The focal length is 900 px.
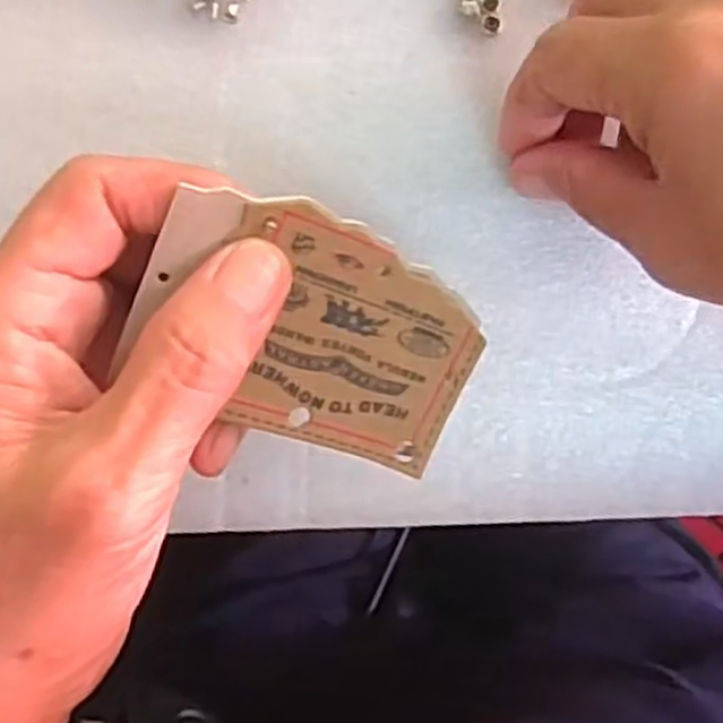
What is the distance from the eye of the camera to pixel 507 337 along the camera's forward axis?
0.879 feet

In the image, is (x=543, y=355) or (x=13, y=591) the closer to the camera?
(x=13, y=591)

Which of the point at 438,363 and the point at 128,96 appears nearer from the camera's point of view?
the point at 438,363

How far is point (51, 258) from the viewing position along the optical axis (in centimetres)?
19.1

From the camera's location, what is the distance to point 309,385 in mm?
225

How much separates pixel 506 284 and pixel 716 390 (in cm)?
7.0

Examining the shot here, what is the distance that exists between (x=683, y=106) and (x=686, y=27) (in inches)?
0.67

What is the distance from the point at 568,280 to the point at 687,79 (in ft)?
0.297

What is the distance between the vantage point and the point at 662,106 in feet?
0.622

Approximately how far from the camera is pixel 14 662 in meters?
0.181

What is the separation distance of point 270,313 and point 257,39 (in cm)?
11.4

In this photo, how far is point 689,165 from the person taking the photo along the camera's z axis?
0.191 meters

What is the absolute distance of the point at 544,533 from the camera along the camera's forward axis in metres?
0.422

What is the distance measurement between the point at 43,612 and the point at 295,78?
0.552ft

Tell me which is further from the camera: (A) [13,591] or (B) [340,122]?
(B) [340,122]

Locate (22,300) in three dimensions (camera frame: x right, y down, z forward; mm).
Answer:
(-69, -13, 188)

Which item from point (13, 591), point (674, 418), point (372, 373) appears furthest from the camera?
point (674, 418)

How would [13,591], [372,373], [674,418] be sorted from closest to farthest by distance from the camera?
[13,591] → [372,373] → [674,418]

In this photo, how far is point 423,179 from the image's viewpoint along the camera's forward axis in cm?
27.2

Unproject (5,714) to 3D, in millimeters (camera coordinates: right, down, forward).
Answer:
(-68, 68, 187)

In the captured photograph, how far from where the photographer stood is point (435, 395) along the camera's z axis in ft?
0.761

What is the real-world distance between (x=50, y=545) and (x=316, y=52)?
0.168 m

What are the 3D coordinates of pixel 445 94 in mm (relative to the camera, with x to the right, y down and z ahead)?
(26, -83, 272)
